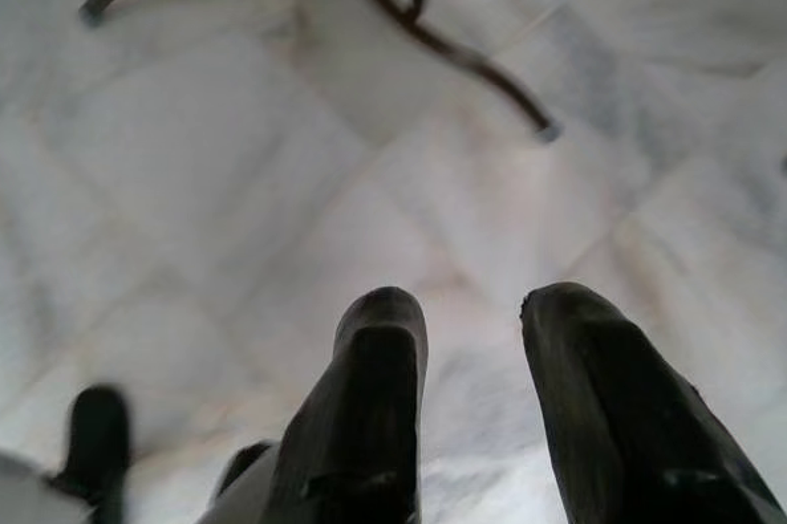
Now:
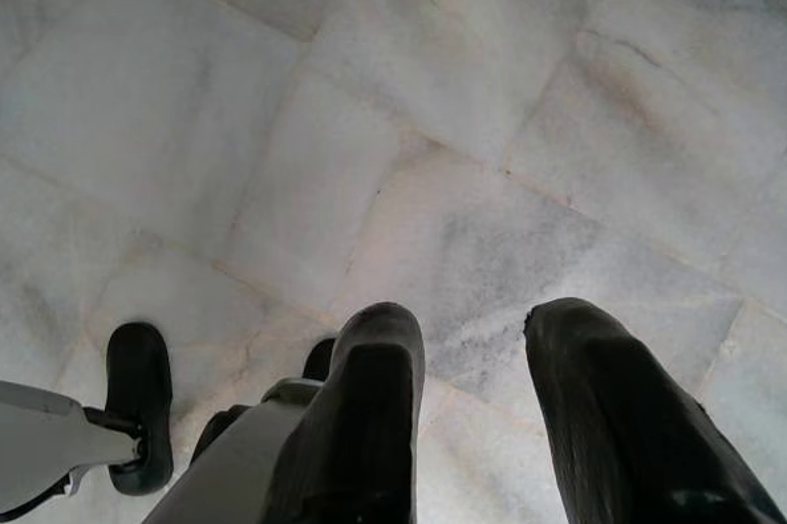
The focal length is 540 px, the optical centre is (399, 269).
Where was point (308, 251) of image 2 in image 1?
[313, 340]
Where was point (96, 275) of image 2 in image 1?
[106, 296]
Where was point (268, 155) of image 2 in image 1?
[306, 239]
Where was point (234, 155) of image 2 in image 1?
[275, 228]
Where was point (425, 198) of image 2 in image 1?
[438, 325]
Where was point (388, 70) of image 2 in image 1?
[441, 198]
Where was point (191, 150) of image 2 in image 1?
[237, 210]
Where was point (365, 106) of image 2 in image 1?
[410, 224]
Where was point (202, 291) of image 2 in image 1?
[200, 344]
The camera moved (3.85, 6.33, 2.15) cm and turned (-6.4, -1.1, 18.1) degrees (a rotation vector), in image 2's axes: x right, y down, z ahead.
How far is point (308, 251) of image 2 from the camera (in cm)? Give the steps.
In image 1: (313, 340)
Lens distortion: small
Corrected for the turn = (313, 340) rotated by (6.4, 1.1, -18.1) degrees = (341, 301)
Parallax in y = 301 − 251 = 50 px
Pixels from centre = 301 − 269 = 32 px
Depth = (focal length × move down − pixels from centre × move ahead) ÷ parallax = (540 × 6.33 − 32 × 2.15) ÷ 50 = (3418.2 − 68.8) ÷ 50 = 3349.4 ÷ 50 = 67.0 cm
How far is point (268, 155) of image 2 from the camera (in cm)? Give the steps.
In image 1: (306, 239)
Lens distortion: small
Corrected for the turn = (306, 239) rotated by (6.4, 1.1, -18.1) degrees = (301, 208)
Parallax in y = 208 − 155 = 53 px
Pixels from centre = 208 − 269 = -61 px
Depth = (focal length × move down − pixels from centre × move ahead) ÷ parallax = (540 × 6.33 − (-61) × 2.15) ÷ 53 = (3418.2 − (-131.15)) ÷ 53 = 3549.35 ÷ 53 = 67.0 cm
